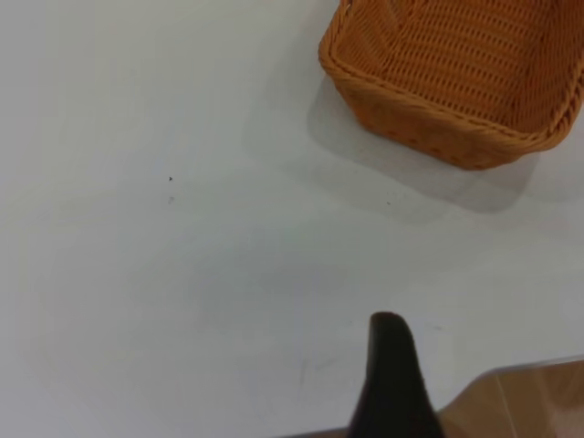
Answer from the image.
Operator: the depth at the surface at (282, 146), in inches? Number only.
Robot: 19.9
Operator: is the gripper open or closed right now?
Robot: can't tell from this photo, since only one dark, blurry part of it is in view.
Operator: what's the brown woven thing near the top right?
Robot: it's a basket.
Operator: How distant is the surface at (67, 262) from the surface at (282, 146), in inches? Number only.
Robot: 8.1
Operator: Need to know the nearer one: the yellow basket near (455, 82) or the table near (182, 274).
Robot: table
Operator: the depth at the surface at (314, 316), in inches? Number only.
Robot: 16.7
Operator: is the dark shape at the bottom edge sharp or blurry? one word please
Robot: blurry
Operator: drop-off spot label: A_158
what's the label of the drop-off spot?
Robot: it's A_158
